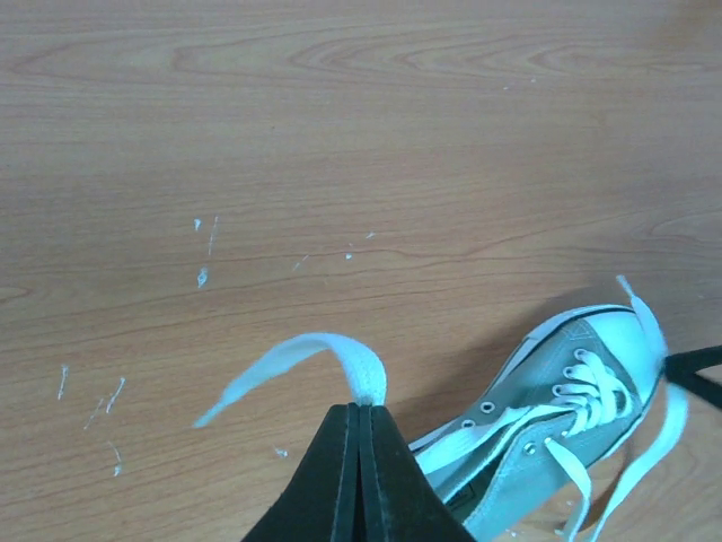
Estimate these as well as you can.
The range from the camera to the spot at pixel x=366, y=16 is 40.1 cm.
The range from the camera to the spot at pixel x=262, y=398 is 27.4 cm.
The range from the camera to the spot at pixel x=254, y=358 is 28.0 cm.
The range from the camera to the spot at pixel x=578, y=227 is 37.7 cm.
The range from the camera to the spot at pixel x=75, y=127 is 30.3 cm.
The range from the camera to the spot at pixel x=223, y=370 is 27.4 cm.
